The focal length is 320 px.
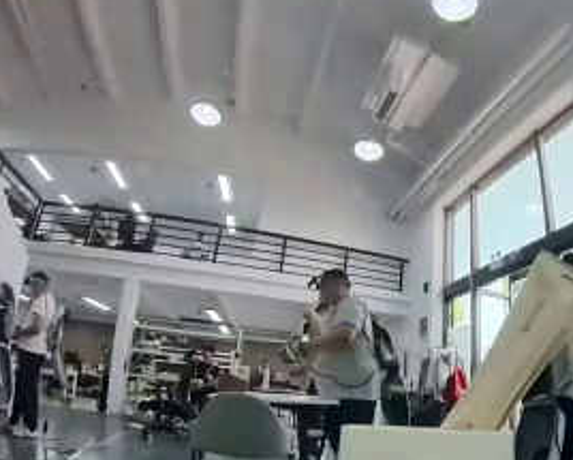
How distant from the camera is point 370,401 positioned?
1.78 meters

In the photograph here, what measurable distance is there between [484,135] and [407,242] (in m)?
3.17

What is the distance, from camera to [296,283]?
6.35 m

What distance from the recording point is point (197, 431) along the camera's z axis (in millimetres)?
1282

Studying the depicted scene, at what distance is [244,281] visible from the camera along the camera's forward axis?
20.695 ft

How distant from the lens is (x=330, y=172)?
7623 mm

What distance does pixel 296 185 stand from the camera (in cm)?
745.2

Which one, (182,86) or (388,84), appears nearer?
(388,84)

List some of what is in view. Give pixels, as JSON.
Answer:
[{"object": "tube", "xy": [516, 347]}]

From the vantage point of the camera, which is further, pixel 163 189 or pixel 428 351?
pixel 163 189

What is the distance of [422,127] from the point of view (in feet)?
20.16

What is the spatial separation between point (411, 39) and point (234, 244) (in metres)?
4.63

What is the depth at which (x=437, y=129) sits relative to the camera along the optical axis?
19.751 feet

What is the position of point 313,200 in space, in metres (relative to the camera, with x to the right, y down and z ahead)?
(0.557, -0.648, 7.364)

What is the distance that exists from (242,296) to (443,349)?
12.507 ft

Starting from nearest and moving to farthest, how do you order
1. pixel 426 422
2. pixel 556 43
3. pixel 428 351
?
pixel 556 43 → pixel 426 422 → pixel 428 351

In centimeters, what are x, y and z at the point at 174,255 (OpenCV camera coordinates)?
(-209.0, 41.4, 649.5)

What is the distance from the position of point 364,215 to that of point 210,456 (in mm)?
6496
